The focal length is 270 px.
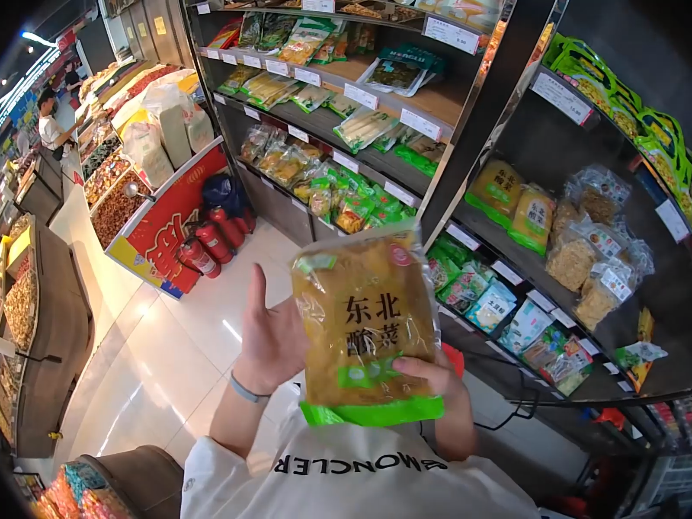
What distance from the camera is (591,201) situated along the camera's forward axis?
53.6 cm

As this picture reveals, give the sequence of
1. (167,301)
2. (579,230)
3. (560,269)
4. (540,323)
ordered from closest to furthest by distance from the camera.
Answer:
(579,230) → (560,269) → (540,323) → (167,301)

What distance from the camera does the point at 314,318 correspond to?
0.258 meters

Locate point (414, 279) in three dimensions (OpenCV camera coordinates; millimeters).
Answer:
(82, 24, 309)

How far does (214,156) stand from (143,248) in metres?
0.642

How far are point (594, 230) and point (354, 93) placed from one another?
2.285 feet

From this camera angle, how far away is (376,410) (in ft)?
0.978

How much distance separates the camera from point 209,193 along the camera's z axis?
4.465 ft

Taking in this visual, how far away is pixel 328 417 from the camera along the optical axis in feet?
0.957

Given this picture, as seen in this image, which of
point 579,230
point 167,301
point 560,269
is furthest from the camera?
point 167,301

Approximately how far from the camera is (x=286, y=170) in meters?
1.315

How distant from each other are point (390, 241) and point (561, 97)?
0.365 m

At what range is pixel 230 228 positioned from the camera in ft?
5.263

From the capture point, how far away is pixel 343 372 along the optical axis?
271 mm

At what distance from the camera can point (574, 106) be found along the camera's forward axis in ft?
0.776

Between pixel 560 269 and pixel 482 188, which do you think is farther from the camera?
pixel 482 188

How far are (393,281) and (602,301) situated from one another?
28.89 inches

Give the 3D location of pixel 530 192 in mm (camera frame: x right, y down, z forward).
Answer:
(575, -218, 668)

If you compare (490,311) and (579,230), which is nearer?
(579,230)

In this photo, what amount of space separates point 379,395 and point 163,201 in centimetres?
137.7

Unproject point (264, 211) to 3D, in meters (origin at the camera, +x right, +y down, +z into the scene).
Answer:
(-0.582, -0.343, 1.825)

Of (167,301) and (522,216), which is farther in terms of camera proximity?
(167,301)

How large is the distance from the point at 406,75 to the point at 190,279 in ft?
5.692
